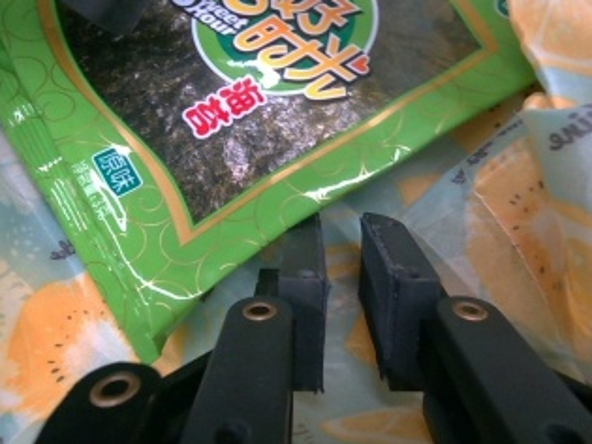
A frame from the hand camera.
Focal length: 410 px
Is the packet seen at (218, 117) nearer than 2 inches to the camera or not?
Nope

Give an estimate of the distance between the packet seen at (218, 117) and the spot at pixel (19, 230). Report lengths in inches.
Straight line: 2.7 inches.

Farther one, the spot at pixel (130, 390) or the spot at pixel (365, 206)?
The spot at pixel (365, 206) is further away.

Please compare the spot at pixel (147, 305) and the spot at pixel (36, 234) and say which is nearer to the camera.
The spot at pixel (147, 305) is in front.

